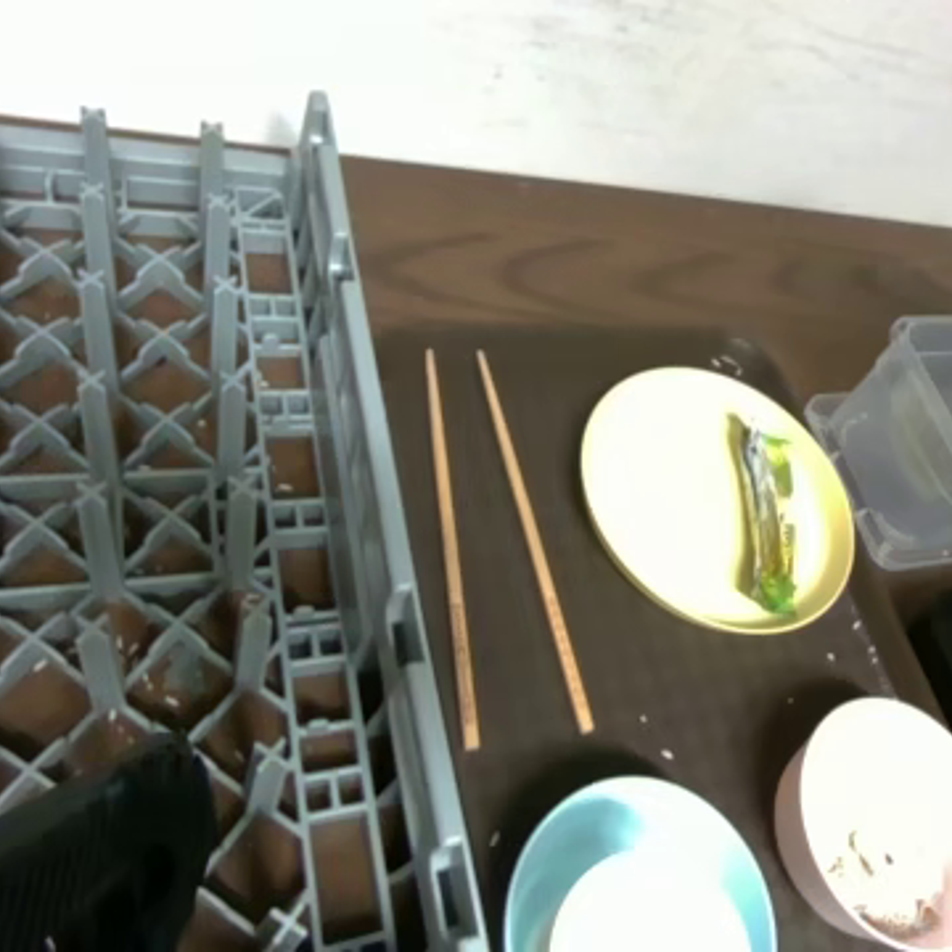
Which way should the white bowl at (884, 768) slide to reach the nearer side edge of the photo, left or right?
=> Right.
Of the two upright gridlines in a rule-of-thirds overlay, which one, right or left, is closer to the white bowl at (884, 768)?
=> Right.
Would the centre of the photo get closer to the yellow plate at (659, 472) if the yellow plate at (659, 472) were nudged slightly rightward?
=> No.
